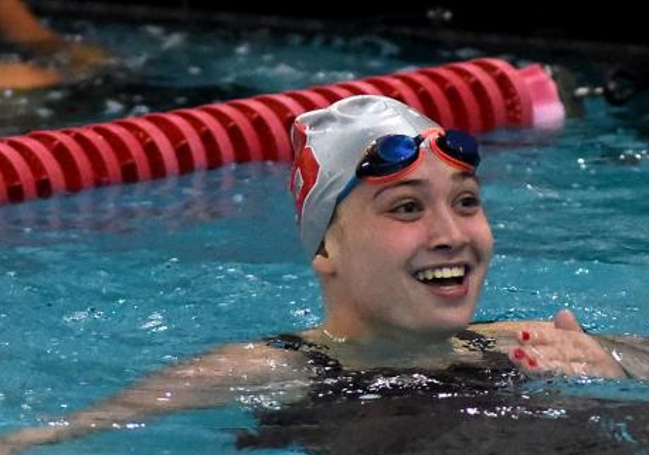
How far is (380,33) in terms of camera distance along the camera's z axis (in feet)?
54.8

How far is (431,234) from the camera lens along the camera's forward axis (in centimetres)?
900

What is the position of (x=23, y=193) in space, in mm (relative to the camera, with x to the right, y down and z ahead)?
(-822, -93, 13047)

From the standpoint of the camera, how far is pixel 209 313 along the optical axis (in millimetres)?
11207

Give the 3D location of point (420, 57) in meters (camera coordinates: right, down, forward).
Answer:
(0.32, -0.57, 16.13)

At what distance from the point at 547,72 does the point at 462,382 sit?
5.57 metres

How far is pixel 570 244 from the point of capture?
40.1 ft

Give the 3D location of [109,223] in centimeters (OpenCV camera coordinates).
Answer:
(-57, -1, 1269)

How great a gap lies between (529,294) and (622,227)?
1.04 meters

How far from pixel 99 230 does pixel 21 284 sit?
1.04 m

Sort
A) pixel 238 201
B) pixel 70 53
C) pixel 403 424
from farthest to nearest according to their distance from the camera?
pixel 70 53, pixel 238 201, pixel 403 424

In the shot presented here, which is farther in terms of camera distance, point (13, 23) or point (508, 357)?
point (13, 23)

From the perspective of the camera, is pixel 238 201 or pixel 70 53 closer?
pixel 238 201

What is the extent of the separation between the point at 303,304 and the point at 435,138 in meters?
2.18

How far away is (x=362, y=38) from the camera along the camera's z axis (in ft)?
54.5

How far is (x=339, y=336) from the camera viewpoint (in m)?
9.53

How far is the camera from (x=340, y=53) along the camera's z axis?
16.3 metres

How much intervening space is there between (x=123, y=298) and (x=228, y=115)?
2.52 metres

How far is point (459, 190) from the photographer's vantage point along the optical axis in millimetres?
9137

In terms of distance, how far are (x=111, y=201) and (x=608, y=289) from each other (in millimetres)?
2009

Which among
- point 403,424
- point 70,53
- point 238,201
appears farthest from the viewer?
point 70,53

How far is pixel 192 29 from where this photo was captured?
17.0m

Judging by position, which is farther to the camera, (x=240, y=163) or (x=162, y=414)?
(x=240, y=163)
